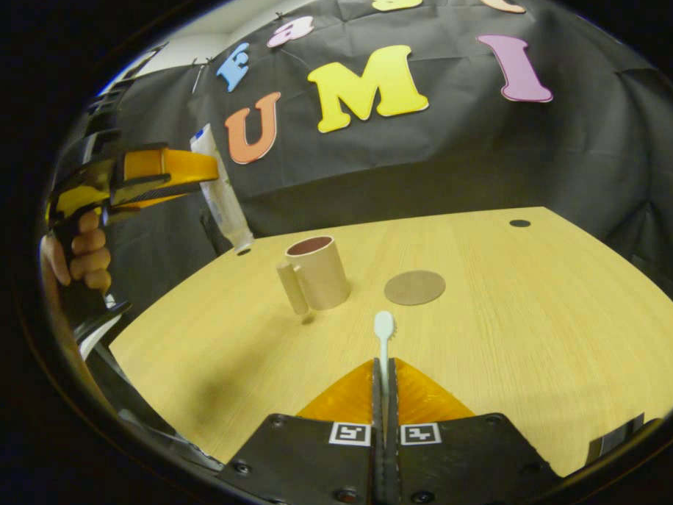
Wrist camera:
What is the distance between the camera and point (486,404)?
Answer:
121 millimeters
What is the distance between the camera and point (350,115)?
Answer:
626 millimeters
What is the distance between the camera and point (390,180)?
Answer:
654 millimeters
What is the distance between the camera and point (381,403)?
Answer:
91 millimeters
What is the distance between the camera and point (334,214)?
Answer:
781 millimeters
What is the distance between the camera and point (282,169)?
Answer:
794 millimeters
